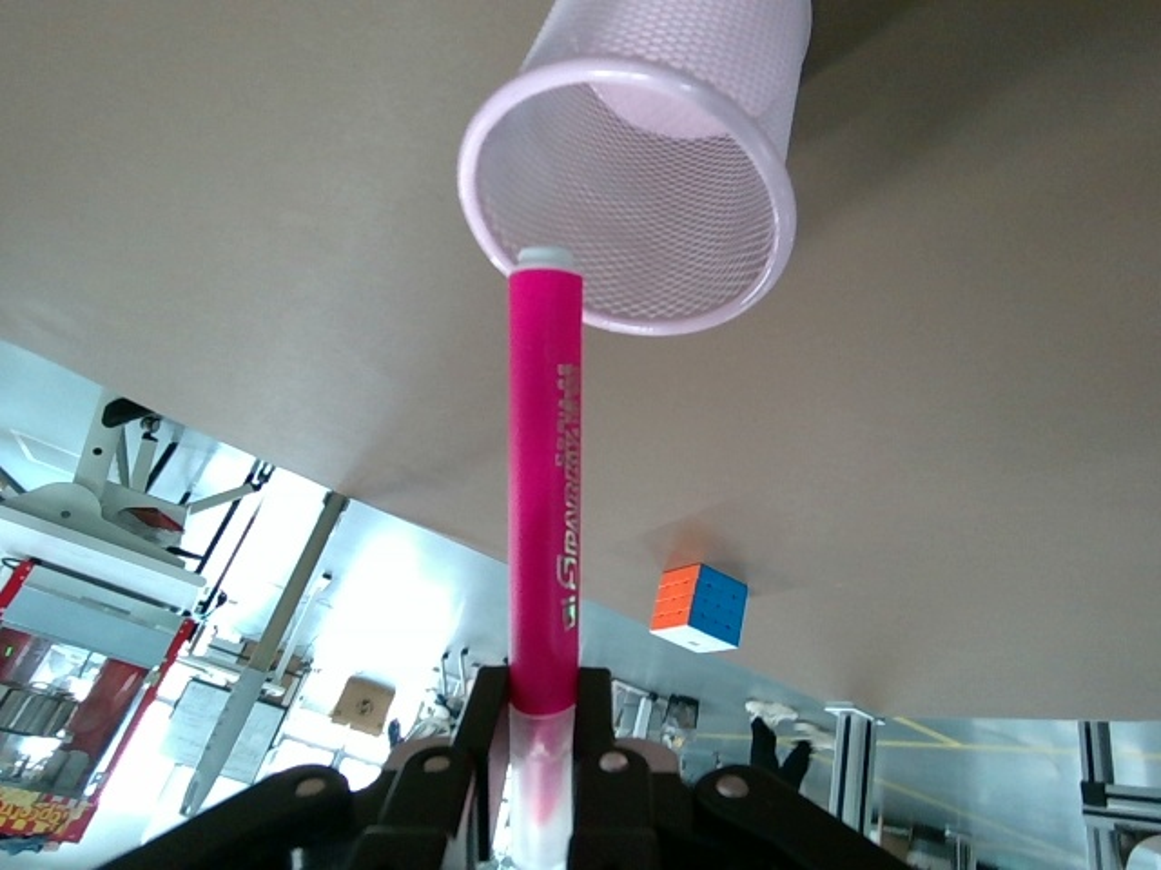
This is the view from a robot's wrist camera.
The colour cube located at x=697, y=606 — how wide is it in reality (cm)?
roughly 8.6cm
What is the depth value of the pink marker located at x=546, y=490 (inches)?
roughly 5.5in
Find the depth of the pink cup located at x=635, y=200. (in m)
roughly 0.230m
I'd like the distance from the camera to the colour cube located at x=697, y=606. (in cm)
roughly 62.5cm
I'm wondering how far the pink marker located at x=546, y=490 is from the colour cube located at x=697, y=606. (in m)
roughly 0.515m
